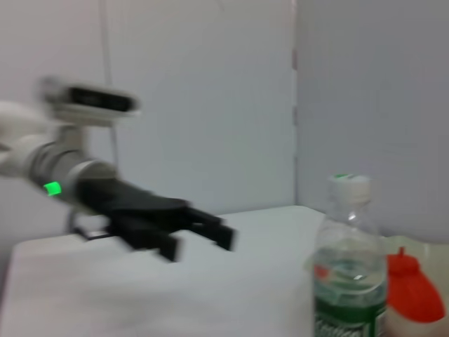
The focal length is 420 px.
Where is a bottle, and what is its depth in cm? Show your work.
Location: (349, 259)
Opposite edges: (313, 255), (385, 255)
Size in the image = 385 - 313 = 72 px
Real size ~ 5.5 cm
Distance = focal length * real size / size in the image = 420 * 5.5 / 72 = 32.1 cm
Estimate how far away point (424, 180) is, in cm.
67.8
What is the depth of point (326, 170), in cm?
87.9
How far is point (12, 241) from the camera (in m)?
0.755
